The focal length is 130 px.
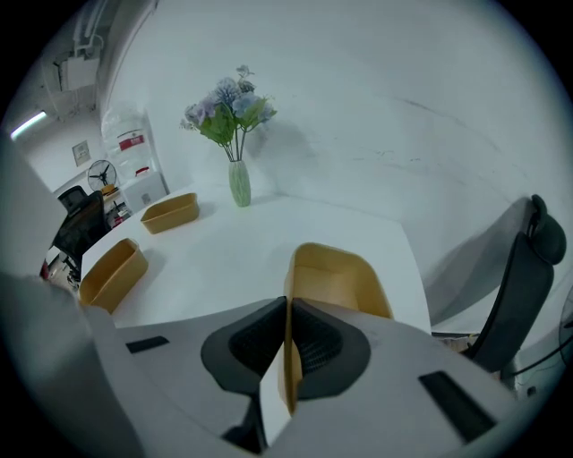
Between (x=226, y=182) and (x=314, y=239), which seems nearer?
(x=314, y=239)

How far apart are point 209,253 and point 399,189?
0.48 metres

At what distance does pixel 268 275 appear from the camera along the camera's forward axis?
0.693 ft

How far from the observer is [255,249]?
0.26 metres

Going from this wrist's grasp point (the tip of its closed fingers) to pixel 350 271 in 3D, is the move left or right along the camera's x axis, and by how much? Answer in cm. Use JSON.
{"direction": "right", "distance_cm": 8.7}

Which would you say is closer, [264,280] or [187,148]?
[264,280]

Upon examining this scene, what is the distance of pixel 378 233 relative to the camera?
0.959 feet

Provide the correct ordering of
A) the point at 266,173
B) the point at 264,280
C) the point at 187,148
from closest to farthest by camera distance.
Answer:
the point at 264,280 → the point at 266,173 → the point at 187,148

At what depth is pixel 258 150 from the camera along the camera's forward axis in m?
0.39

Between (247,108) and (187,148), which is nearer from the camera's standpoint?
(247,108)

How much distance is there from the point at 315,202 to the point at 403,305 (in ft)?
1.10

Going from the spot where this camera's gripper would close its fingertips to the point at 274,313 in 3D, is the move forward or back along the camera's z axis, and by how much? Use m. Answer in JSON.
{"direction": "back", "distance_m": 0.020}

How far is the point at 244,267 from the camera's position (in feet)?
0.72

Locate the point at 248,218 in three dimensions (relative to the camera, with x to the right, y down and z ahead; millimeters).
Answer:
(-102, -32, 337)

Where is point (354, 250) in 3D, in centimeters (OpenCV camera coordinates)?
(13.2, 3.9, 25.1)

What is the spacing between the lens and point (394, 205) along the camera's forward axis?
324 mm

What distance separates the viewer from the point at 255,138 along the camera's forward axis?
0.37 meters

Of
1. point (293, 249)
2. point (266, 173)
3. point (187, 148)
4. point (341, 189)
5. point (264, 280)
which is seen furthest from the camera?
point (187, 148)

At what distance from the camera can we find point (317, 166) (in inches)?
14.01

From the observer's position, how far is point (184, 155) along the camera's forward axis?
0.52 m

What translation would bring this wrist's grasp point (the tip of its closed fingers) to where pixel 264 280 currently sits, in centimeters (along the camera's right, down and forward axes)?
(-3.0, 2.4, 9.7)

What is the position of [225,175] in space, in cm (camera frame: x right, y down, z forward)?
(-25.8, -22.7, 50.1)

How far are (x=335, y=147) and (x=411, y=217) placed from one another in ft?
0.99

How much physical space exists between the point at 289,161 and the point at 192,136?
474 mm

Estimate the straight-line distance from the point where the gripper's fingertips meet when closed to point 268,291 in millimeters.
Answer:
93

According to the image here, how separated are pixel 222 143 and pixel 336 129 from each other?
0.945 ft

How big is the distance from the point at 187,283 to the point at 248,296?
0.11 m
